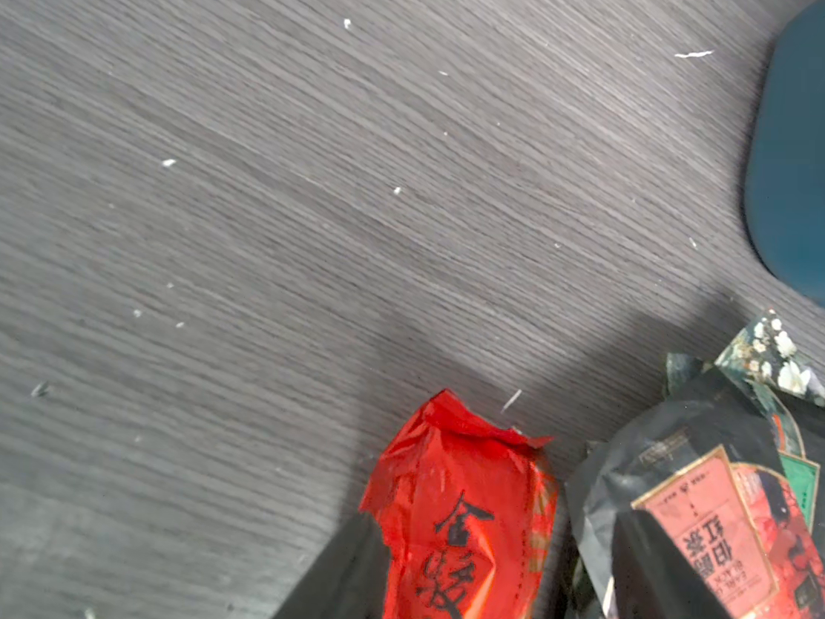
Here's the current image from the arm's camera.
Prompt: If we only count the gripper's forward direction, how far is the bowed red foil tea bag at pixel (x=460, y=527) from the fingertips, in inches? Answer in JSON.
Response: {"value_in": 1.1}

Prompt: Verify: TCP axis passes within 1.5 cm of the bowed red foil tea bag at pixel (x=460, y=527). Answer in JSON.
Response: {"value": false}

